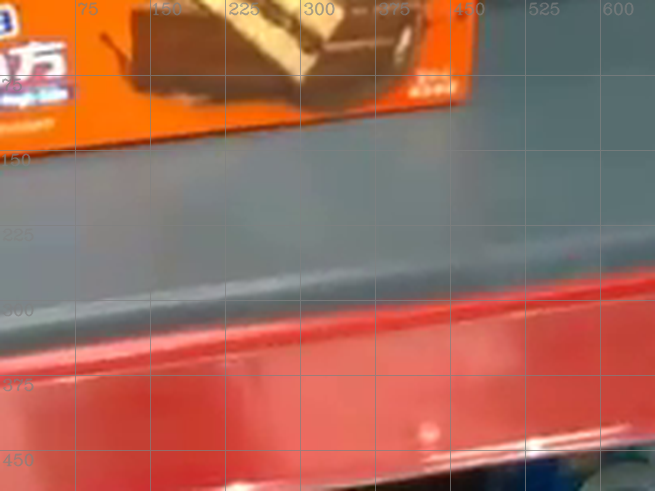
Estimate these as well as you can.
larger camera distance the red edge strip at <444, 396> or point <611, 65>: point <611, 65>
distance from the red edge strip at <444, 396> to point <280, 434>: 3.8 cm
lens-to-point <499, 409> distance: 24.8 cm
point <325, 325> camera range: 23.6 cm
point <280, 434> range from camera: 23.8 cm
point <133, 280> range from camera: 24.7 cm
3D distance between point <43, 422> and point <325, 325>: 6.6 cm
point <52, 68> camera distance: 27.6 cm
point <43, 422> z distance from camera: 22.7 cm
